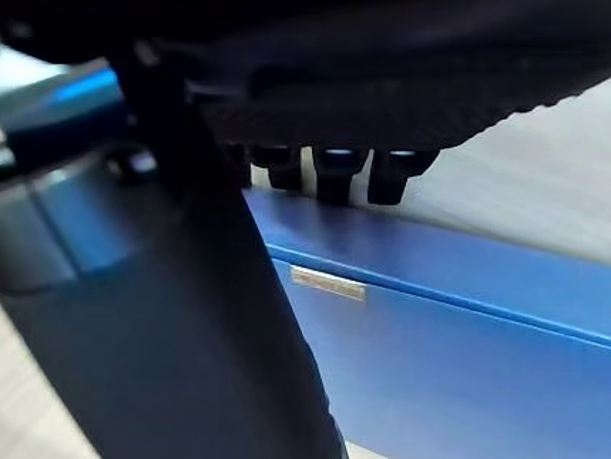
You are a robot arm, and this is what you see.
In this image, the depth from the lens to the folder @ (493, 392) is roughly 0.159 meters.
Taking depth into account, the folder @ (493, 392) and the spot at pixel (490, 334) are 0.045 meters apart.
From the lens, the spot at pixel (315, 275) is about 0.139 meters away.
